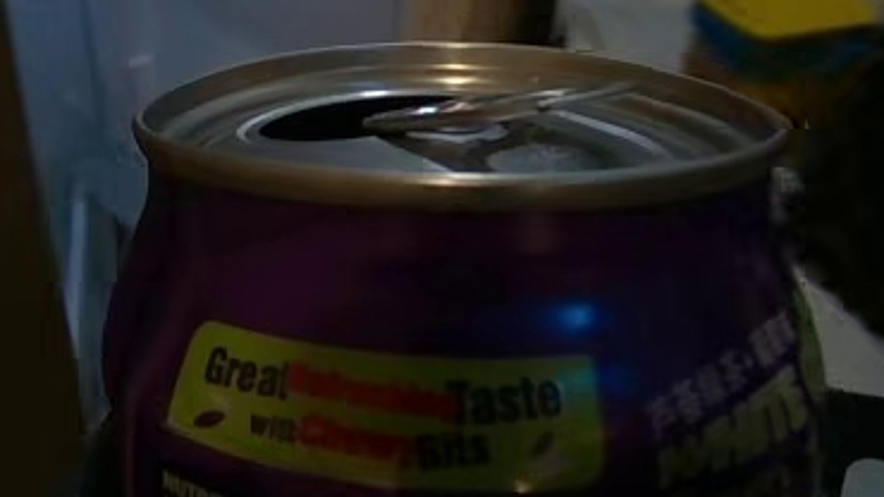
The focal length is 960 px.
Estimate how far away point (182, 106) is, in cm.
8.0
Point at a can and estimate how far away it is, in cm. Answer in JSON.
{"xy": [459, 373], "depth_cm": 5.7}
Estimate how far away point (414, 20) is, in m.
0.633
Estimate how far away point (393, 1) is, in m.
0.650
